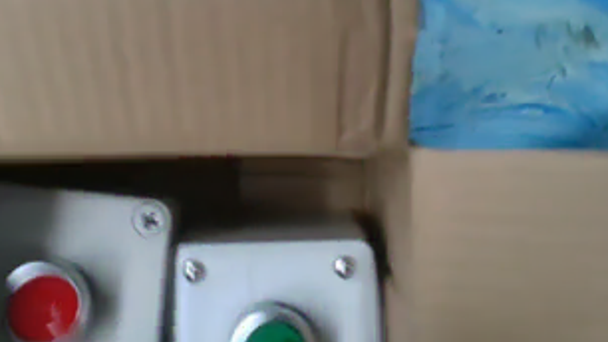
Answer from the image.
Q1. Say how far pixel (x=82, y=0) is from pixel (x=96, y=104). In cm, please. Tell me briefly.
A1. Roughly 3.0 centimeters.

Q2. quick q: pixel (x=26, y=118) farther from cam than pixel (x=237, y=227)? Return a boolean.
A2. false

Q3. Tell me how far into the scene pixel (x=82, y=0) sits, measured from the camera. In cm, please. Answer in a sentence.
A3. The camera is 22.1 centimeters from pixel (x=82, y=0).

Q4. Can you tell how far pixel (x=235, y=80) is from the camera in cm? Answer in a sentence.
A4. Pixel (x=235, y=80) sits about 23.7 centimeters away.

